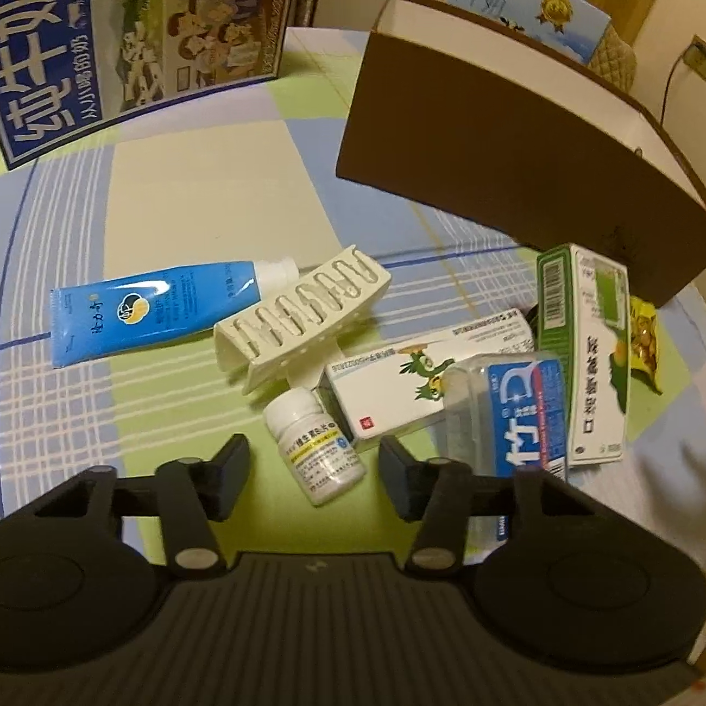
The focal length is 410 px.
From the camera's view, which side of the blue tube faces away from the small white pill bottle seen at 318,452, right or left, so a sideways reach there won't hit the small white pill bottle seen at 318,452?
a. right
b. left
b
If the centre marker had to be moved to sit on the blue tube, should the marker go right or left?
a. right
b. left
b
